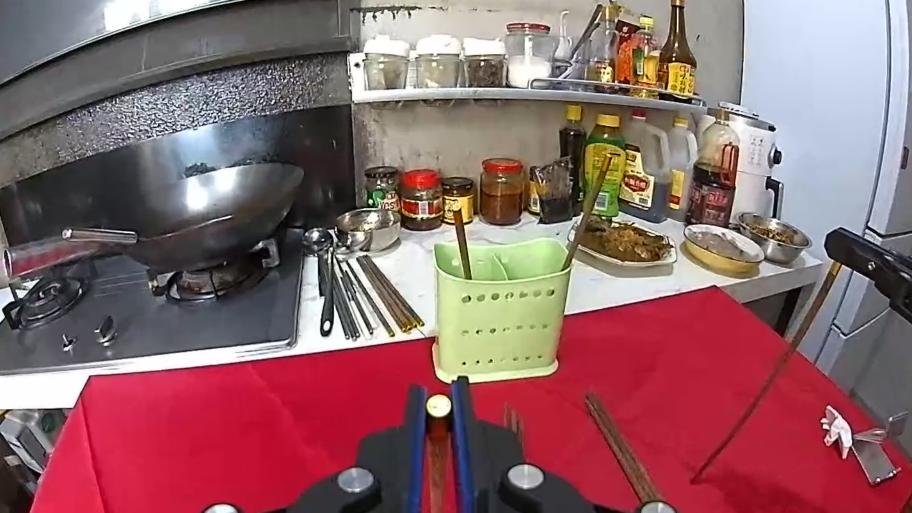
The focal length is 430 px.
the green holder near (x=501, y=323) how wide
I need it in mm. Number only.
134
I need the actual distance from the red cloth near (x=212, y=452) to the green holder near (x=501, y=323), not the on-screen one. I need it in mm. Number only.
326
